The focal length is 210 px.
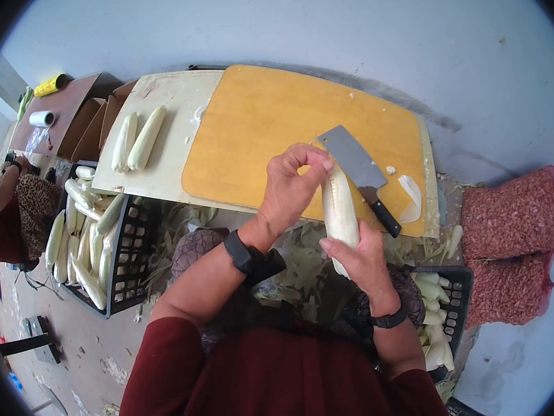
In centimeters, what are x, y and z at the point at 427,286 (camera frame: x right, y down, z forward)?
(48.4, 25.3, 52.6)

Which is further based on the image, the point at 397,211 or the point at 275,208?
the point at 397,211

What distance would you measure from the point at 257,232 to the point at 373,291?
0.182 m

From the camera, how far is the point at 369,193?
434 mm

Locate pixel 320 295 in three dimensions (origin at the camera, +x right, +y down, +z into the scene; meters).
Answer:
(0.149, 0.305, 0.692)

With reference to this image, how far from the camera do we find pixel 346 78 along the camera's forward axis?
515 millimetres

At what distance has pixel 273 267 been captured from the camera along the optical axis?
306mm

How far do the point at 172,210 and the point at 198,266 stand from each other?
54.6cm

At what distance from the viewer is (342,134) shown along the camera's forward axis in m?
0.473

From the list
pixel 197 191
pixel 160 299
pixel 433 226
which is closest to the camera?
pixel 160 299

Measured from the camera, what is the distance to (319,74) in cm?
52.7

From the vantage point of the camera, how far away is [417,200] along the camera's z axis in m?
0.442

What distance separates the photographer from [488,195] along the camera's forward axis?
1.902ft

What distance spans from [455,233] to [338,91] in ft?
2.682

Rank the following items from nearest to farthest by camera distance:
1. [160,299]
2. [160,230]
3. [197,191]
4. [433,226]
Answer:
[160,299], [197,191], [433,226], [160,230]

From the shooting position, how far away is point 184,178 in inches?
16.47

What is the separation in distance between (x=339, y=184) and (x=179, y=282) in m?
0.249

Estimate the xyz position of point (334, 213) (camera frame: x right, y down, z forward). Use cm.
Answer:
(7.7, 0.7, 27.9)

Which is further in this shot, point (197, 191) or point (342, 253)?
point (197, 191)

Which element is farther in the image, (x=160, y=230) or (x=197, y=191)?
(x=160, y=230)

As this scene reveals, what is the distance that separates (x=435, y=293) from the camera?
1.667 ft

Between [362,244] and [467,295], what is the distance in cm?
60.2

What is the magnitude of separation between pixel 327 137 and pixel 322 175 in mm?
253
